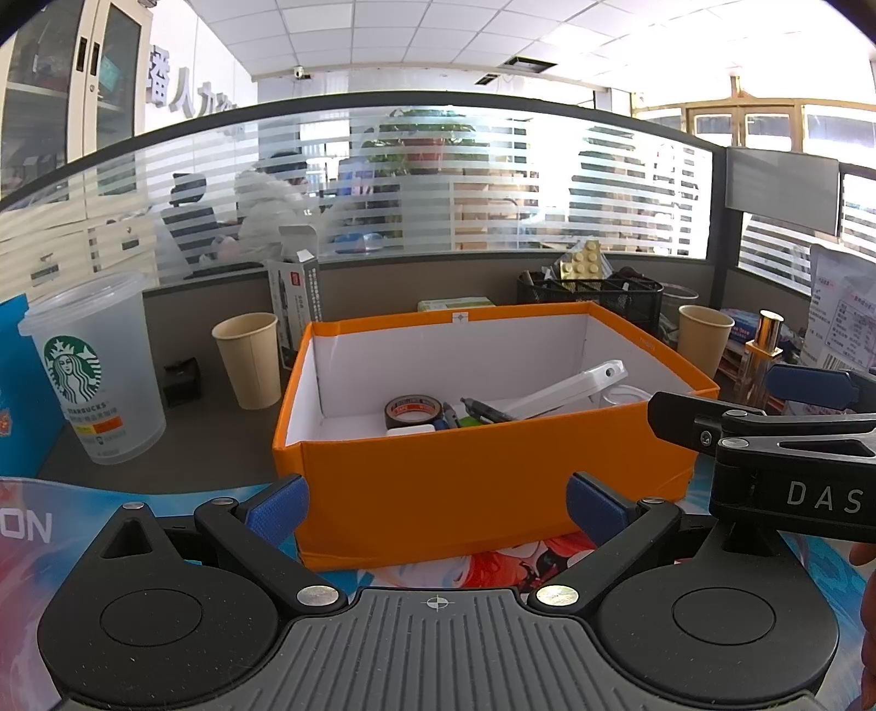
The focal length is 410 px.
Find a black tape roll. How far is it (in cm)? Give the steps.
Pixel: (405, 411)
Edges: (384, 414), (442, 406)
Apparent size = sqrt((442 - 384)^2 + (414 - 406)^2) = 59 px
Physical size ≈ 5.5 cm
Depth = focal length * physical size / apparent size = 410 * 5.5 / 59 = 38.2 cm
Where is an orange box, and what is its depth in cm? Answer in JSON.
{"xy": [470, 490], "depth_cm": 22.0}
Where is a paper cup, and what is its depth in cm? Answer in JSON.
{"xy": [247, 339], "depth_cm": 38.3}
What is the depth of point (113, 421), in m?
0.309
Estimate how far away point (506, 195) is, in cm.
50.3
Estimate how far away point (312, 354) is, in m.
0.365
